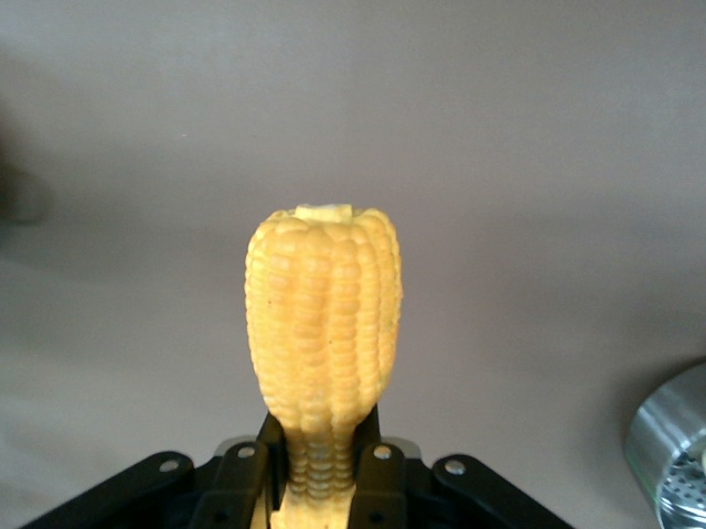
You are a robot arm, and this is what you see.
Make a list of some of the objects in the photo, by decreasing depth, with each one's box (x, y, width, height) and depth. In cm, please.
1. dark blurry object: [0, 163, 51, 61]; 52.6 cm
2. silver metal strainer: [625, 364, 81, 165]; 43.5 cm

